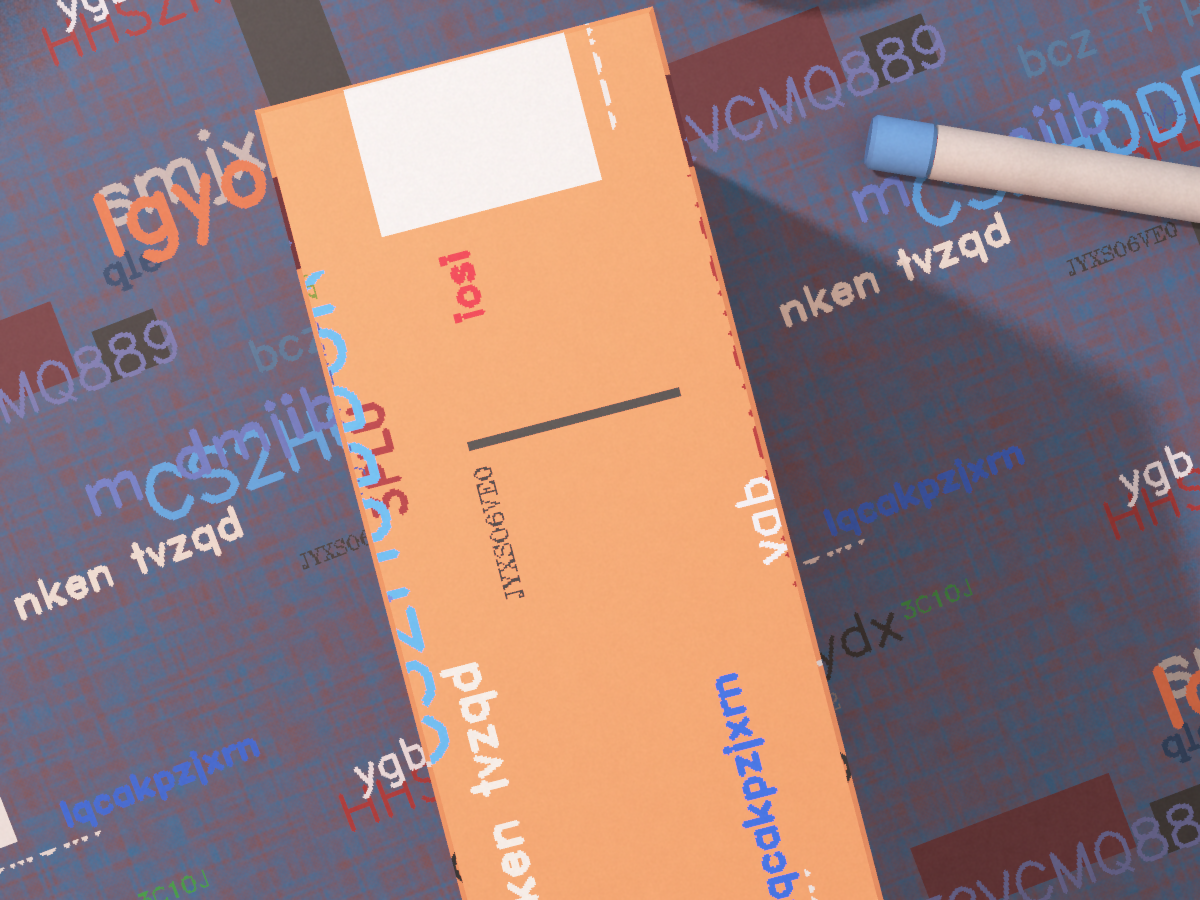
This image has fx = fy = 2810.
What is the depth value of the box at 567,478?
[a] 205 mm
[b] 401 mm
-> [b] 401 mm
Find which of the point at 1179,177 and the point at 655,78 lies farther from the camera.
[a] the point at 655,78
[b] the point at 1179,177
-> [b] the point at 1179,177
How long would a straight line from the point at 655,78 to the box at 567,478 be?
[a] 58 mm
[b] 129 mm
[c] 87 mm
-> [a] 58 mm
